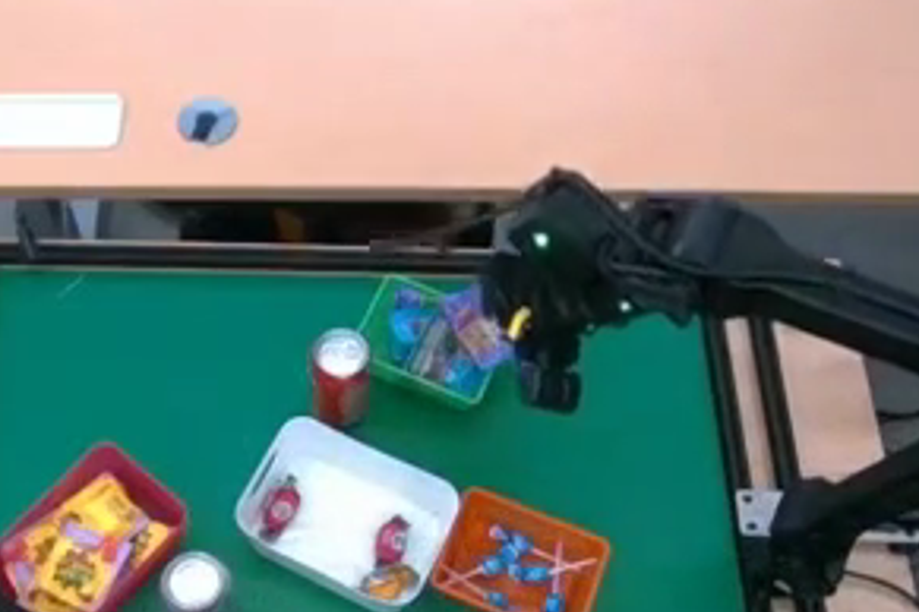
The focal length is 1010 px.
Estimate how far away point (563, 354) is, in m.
0.852
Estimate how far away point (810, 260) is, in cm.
68.4
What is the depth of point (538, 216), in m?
0.728
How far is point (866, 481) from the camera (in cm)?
84.3
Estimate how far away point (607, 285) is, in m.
0.758
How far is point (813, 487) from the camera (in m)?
0.915
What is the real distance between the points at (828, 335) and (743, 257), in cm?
8.2
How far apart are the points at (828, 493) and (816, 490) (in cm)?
1.6
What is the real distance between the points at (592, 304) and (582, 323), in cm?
3.1
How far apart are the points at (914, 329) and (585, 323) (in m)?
0.233
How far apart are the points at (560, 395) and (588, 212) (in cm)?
17.6
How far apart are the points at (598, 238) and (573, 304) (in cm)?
7.8
